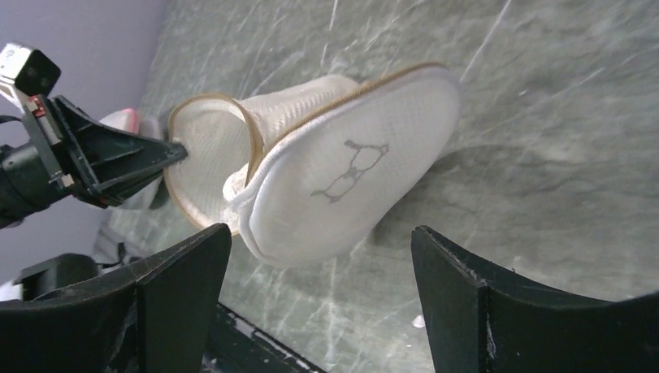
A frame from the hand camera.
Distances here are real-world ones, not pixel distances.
(1) Length of the straight line joining pixel (379, 215) and pixel (479, 202)?
Solution: 0.073 m.
(2) By what amount is pixel (189, 19) deeper than pixel (479, 202)?
Solution: 0.393 m.
(3) When you look at this photo, can you tell me which of the two, pixel (107, 80) or pixel (557, 24), is positioned farther away from the camera that took it?
Solution: Pixel (107, 80).
(4) Does the gap between the lens and pixel (309, 10) exceed 0.3 m?
Solution: Yes.
(5) Depth order question: does pixel (379, 215) come after pixel (175, 91) going away from the camera?
Solution: No.
(6) How far is pixel (309, 10) away from pixel (175, 91)?
Solution: 0.322 m.
